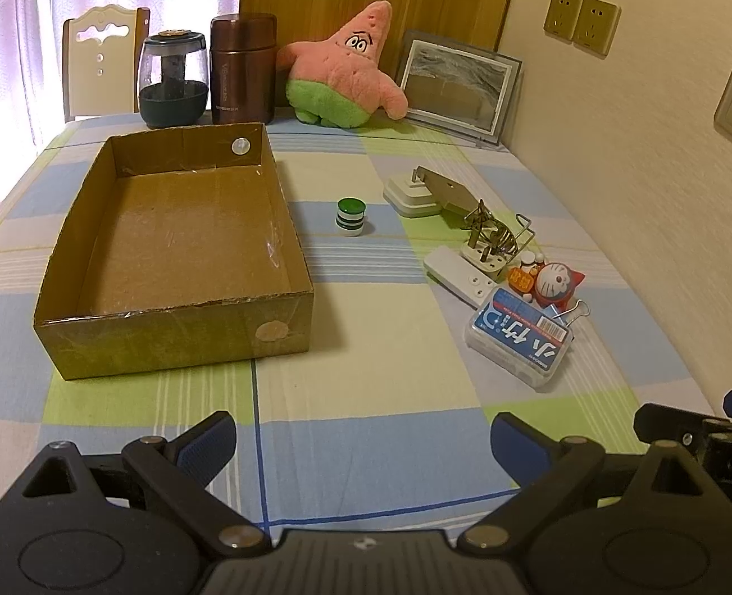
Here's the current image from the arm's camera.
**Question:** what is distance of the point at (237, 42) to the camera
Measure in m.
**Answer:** Approx. 0.548 m

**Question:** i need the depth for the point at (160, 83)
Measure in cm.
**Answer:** Approx. 57.3 cm

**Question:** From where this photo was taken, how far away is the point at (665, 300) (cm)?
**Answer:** Approx. 42.3 cm

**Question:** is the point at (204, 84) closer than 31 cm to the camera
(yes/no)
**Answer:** No

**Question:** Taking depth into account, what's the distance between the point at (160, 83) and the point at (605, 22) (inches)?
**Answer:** Approx. 27.6 in

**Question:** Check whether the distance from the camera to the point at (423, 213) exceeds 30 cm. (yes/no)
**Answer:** Yes

